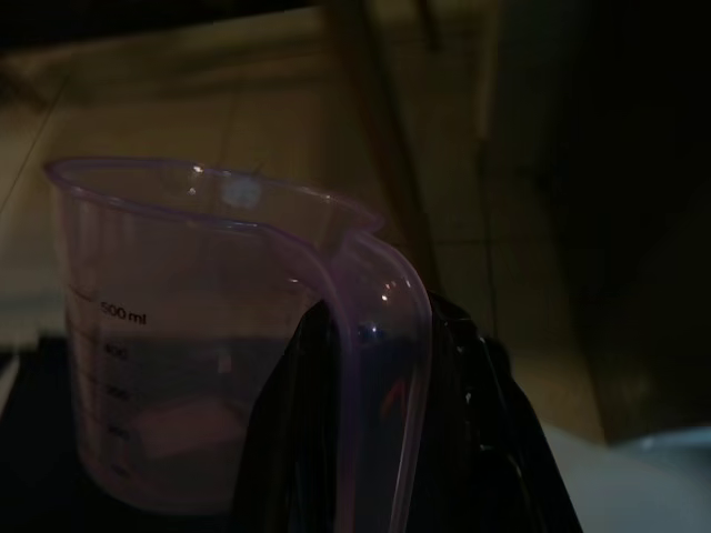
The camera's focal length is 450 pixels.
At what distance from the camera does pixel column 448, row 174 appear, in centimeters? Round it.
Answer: 92 cm
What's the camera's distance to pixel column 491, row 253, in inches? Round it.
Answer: 33 in
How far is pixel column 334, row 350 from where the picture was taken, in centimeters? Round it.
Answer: 8 cm
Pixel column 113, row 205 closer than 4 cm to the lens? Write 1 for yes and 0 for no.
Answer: 0
